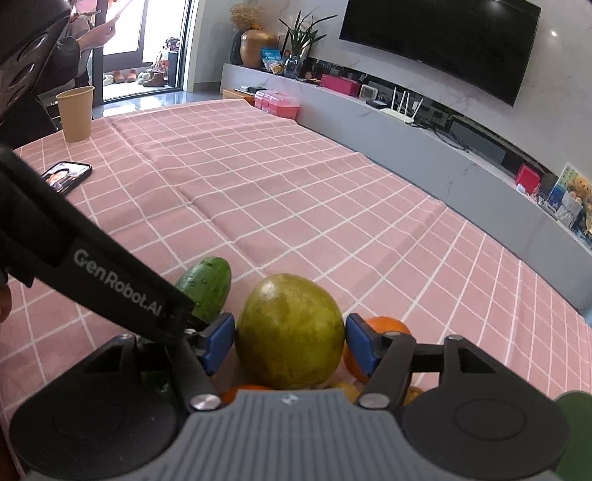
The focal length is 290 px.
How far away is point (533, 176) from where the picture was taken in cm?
111.6

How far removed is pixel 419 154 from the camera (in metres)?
1.43

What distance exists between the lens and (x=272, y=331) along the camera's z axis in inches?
4.79

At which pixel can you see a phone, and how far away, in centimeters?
(67, 176), 26.7 centimeters

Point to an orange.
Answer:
[384,330]

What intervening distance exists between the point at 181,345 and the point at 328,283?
0.542ft

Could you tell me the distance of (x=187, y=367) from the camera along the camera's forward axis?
0.07 meters

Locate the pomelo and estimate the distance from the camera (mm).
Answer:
(290, 332), 120 mm

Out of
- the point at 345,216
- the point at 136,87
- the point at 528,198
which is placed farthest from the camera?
the point at 136,87

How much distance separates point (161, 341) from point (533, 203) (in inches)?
62.63

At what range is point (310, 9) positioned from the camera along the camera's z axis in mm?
1680

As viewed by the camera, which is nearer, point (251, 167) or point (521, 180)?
point (251, 167)

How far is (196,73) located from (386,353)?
285.1cm

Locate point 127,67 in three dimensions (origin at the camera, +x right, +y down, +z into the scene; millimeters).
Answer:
(-1978, -2071, 2513)

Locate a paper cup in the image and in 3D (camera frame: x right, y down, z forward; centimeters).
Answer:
(76,113), at (-36.0, -21.5, 33.7)

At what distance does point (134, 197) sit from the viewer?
0.888 feet

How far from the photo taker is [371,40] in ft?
4.78

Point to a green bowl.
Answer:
(579,441)

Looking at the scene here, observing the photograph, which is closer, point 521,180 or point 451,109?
point 521,180

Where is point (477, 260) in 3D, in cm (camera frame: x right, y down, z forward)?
(23.6, 2.4, 32.0)

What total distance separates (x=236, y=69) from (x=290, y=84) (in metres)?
0.65

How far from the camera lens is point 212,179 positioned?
1.076 feet
